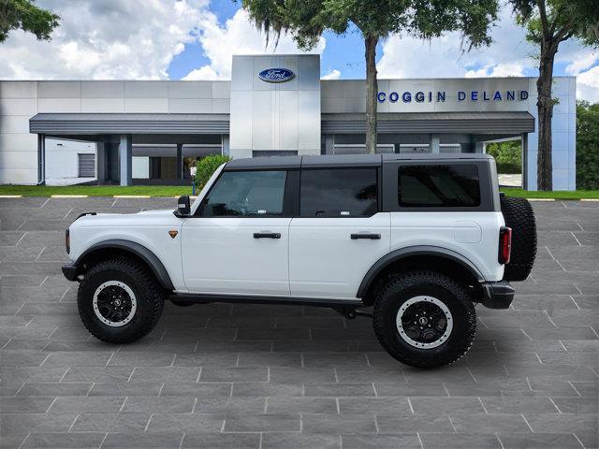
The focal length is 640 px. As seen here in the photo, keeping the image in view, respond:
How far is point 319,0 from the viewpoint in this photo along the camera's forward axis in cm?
2669

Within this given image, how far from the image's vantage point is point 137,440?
14.5 ft

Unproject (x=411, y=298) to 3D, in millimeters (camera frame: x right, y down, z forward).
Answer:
(1049, 698, 5969)

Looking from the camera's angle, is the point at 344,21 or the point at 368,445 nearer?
the point at 368,445

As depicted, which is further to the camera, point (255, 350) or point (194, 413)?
point (255, 350)

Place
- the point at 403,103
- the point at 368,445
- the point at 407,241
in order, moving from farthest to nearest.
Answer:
the point at 403,103, the point at 407,241, the point at 368,445

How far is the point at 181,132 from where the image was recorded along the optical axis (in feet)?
108

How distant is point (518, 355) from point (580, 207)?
26.7 ft

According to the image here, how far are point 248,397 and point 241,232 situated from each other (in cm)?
179

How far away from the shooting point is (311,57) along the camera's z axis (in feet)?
103

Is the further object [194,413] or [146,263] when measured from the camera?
[146,263]

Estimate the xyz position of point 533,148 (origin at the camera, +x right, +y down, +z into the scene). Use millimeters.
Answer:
(11965, -3893, 32469)

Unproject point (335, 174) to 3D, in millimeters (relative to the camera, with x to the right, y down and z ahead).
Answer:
(362, -504, 6398)

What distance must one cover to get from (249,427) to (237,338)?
2.50 m

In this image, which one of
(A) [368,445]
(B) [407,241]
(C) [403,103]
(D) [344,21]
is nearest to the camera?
(A) [368,445]

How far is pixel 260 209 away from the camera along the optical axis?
6.54m

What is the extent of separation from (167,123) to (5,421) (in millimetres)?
29100

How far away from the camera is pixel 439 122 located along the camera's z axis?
3150cm

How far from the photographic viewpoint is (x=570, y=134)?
3222 cm

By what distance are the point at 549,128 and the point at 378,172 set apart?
2210 centimetres

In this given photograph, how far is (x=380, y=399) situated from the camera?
5.24m

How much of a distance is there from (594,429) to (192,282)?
3.96 m

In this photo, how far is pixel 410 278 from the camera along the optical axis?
19.8 feet
